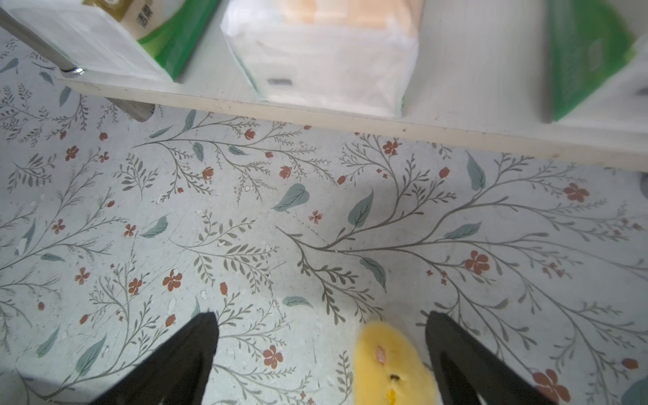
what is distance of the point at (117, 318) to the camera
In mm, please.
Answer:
194 millimeters
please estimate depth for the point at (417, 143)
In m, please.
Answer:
0.201 meters
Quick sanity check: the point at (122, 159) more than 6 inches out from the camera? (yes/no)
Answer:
yes
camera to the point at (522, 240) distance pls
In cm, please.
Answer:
16.7 centimeters
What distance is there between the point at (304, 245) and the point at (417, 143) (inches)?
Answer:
5.1 inches
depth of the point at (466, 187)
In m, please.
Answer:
0.184 meters
